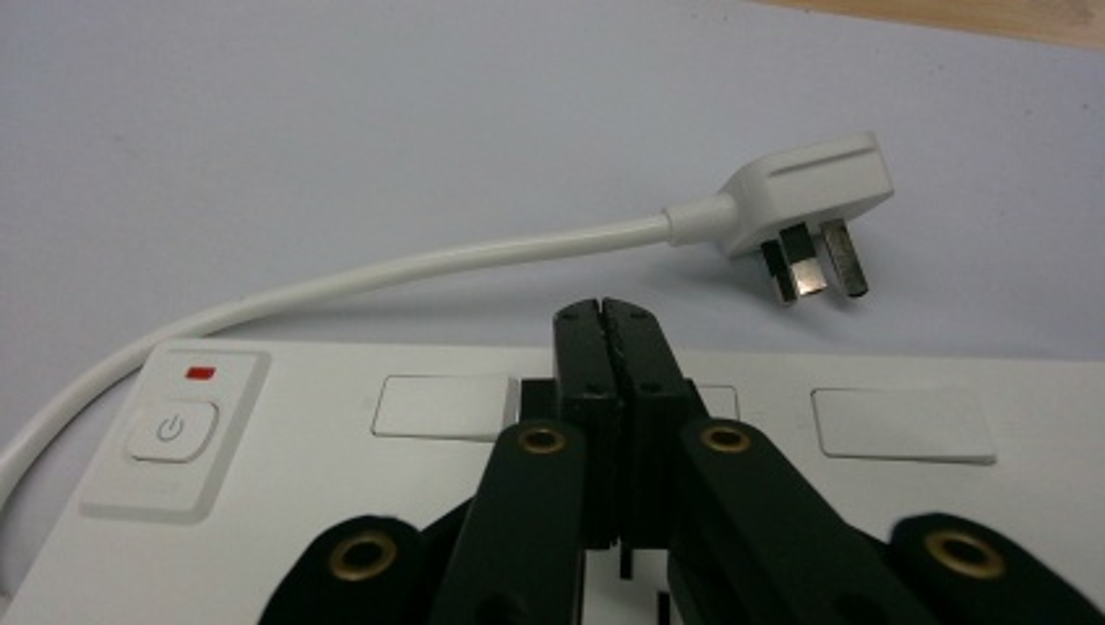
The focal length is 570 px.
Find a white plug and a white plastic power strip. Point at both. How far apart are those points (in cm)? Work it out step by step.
White plug: at (788, 201), depth ≈ 13.0 cm
White plastic power strip: at (274, 438), depth ≈ 11.7 cm
Offset in the image plane ≈ 12.4 cm
Depth offset = 13.0 - 11.7 = 1.3 cm
Total distance = √(offset in the image plane² + depth offset²) = √(12.4² + 1.3²) = 12.5 cm
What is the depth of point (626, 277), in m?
0.162
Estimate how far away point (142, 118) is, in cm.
23.5
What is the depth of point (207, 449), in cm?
11.6
